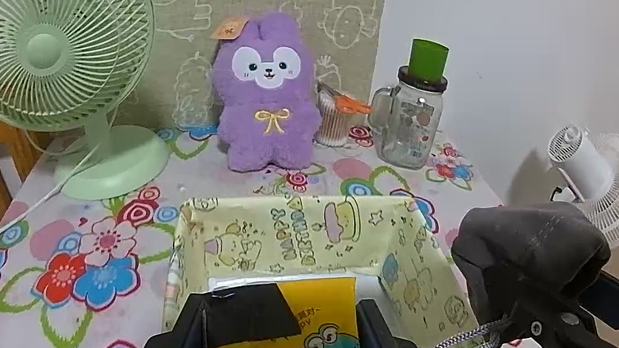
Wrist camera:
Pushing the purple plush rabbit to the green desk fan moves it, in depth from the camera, closer
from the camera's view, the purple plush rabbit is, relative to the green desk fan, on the right.
